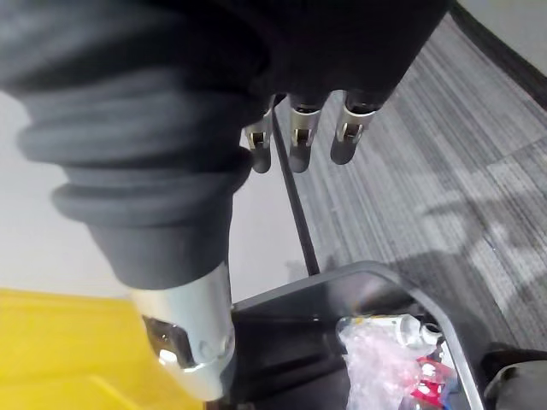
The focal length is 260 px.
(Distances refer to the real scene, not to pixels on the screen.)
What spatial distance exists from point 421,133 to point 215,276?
2.392 feet

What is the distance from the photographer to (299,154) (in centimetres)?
17.1

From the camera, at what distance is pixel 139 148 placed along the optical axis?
0.146ft

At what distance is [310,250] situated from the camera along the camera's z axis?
0.772 metres

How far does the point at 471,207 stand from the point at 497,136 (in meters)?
0.157

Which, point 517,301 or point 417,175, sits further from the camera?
point 417,175

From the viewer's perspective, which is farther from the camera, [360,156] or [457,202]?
[360,156]

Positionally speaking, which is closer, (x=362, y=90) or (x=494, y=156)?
(x=362, y=90)

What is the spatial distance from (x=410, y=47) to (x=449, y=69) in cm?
76.5

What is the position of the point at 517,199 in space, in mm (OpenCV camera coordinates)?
(477, -27, 482)

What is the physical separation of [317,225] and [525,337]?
487 mm

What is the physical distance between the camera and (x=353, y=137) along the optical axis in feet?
0.500

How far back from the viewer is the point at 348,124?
0.462 ft

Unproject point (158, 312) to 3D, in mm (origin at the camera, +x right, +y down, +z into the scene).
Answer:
(-25, 23, 60)

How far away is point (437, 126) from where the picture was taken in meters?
0.615

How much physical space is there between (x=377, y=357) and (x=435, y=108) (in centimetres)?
58.5

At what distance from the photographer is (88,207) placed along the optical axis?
5.0 centimetres

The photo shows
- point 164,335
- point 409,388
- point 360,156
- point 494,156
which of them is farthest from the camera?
point 360,156

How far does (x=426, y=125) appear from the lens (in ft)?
2.072

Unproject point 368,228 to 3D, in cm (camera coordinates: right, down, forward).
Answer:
(26.6, 3.7, 66.5)

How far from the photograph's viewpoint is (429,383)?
0.389m

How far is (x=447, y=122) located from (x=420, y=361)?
522mm

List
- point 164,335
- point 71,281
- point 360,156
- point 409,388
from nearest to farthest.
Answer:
point 164,335 < point 71,281 < point 409,388 < point 360,156
